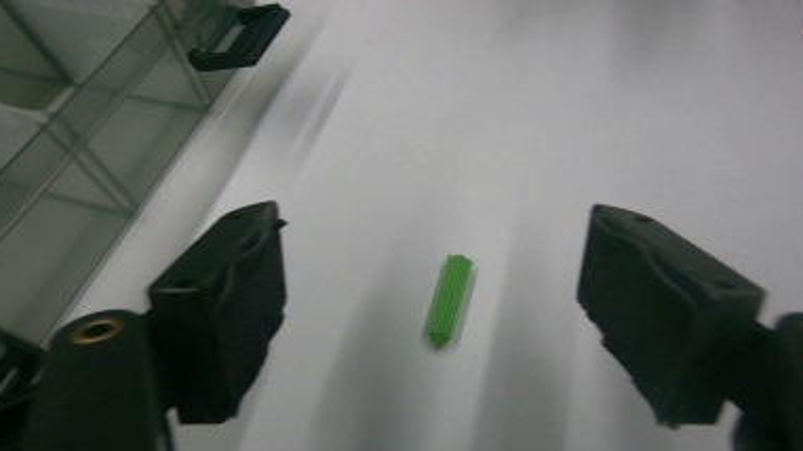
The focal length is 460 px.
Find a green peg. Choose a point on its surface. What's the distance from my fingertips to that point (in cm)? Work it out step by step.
Where the fingertips would meet: at (422, 233), depth ≈ 10.8 cm
Green peg: at (447, 302), depth ≈ 12.3 cm
Ahead = object depth - fingertip depth = 12.3 - 10.8 = 1.5 cm
Right of the fingertips ≈ 0.8 cm
Down from the fingertips ≈ 1.8 cm
Straight-line distance = √(ahead² + right² + down²) = √(1.5² + 0.8² + 1.8²) = 2.5 cm
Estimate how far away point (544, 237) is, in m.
0.135
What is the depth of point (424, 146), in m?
0.155
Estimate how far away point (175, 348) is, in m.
0.072
